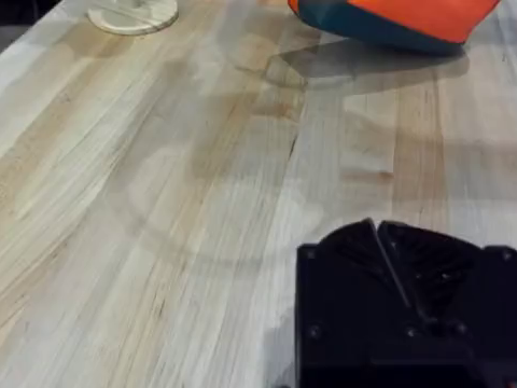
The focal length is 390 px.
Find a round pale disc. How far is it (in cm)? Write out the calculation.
Pixel: (122, 19)
Endpoints: (88, 17), (176, 17)
Size in the image = 176 - 88 = 88 px
Actual size ≈ 9.6 cm
Distance = focal length · actual size / size in the image = 390 · 9.6 / 88 = 42.5 cm
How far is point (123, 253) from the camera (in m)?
0.275
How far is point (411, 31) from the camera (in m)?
0.397
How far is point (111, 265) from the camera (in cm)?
26.8
